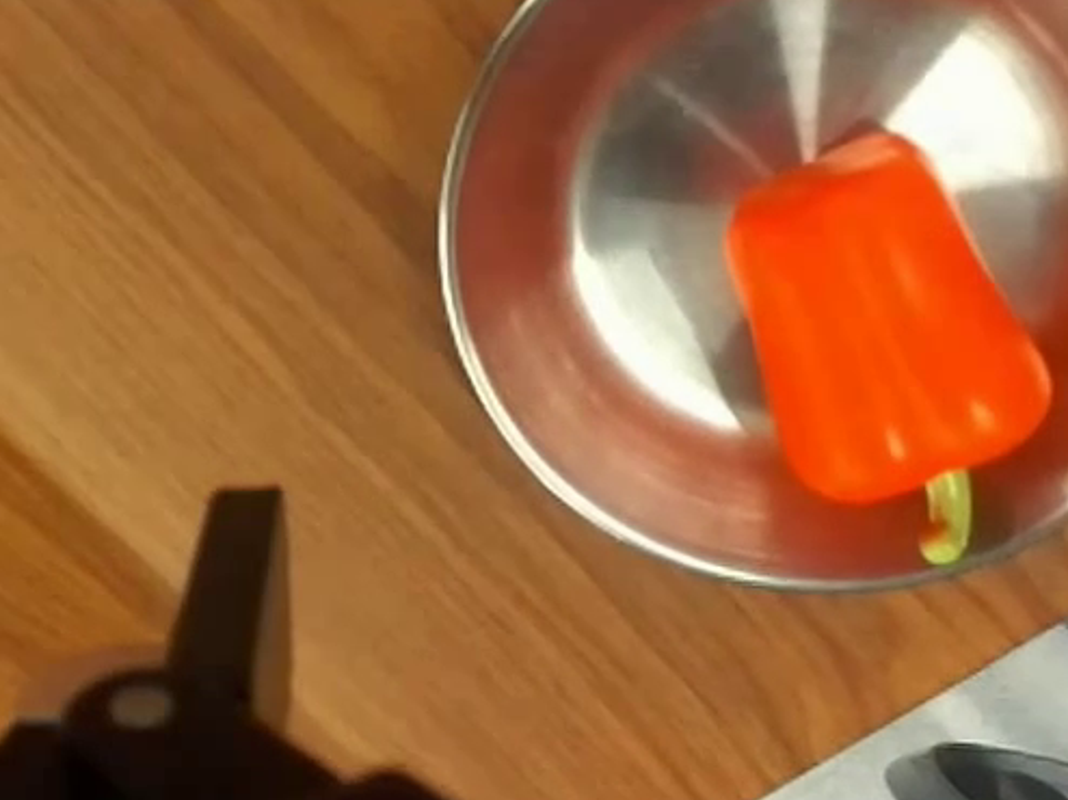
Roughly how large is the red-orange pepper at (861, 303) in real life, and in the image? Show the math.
Real span ≈ 6.0 cm
Endpoints: (794, 169), (948, 477)
Span in the image = √((948 − 794)² + (477 − 169)²) = 344 px
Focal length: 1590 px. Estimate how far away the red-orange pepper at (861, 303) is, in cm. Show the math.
Depth = focal length × real span / span in the image = 1590 × 6.0 / 344 = 27.7 cm
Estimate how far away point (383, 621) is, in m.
0.36
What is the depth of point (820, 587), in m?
0.30
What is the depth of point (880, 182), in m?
0.27
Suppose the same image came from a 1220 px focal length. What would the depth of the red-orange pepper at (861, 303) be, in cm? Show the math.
Depth = focal length × real span / span in the image = 1220 × 6.0 / 344 = 21.3 cm
